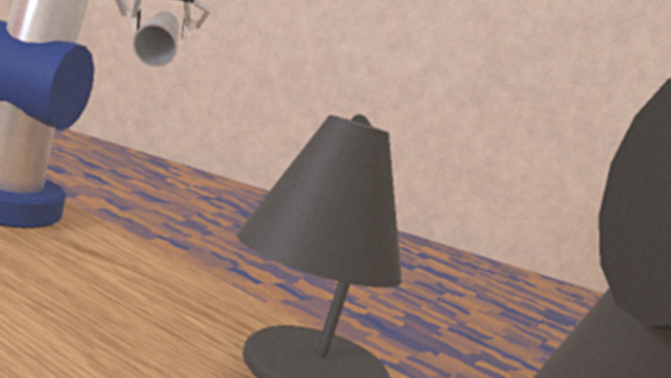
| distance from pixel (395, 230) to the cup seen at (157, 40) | 90.5 cm |
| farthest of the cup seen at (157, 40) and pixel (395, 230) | the cup seen at (157, 40) |
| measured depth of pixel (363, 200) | 49.1 cm |
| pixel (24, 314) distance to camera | 72.4 cm |
